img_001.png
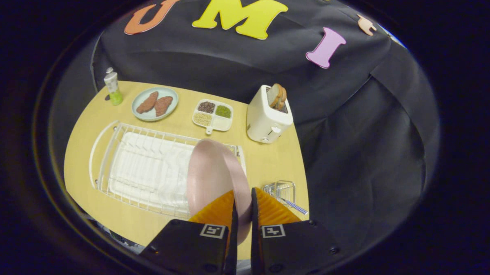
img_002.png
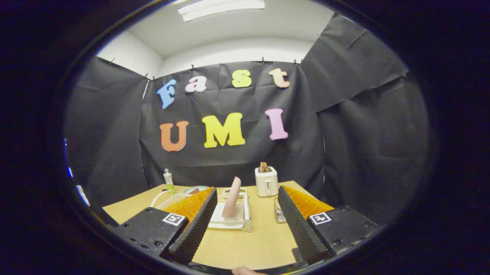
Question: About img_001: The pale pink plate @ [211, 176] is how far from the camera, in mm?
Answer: About 210 mm.

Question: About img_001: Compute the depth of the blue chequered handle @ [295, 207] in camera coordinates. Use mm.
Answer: About 297 mm.

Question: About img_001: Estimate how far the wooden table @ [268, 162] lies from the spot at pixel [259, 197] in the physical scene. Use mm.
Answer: About 395 mm.

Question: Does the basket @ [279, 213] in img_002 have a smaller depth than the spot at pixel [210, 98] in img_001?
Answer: Yes.

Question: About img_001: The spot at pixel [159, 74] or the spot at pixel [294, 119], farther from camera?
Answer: The spot at pixel [294, 119].

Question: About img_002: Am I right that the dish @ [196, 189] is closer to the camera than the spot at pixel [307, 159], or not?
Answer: Yes.

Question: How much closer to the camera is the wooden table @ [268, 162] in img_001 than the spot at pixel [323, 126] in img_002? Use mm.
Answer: 472 mm.

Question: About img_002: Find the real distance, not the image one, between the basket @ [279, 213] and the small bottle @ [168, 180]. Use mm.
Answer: About 732 mm.

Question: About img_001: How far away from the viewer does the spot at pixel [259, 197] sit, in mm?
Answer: About 119 mm.

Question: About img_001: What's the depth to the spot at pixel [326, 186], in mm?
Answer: About 744 mm.

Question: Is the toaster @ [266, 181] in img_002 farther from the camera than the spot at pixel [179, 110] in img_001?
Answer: Yes.

